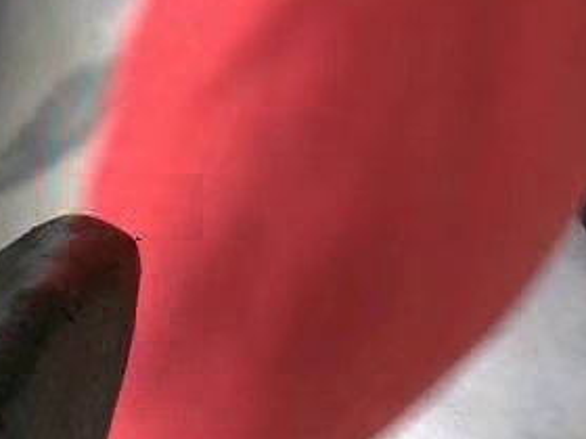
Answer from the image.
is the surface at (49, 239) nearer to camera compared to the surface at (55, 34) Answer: Yep
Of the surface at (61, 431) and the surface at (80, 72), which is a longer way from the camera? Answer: The surface at (80, 72)
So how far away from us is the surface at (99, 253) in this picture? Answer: Approximately 3.7 inches
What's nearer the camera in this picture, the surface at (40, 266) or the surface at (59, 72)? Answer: The surface at (40, 266)
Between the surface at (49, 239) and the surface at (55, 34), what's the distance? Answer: Approximately 31.1 inches
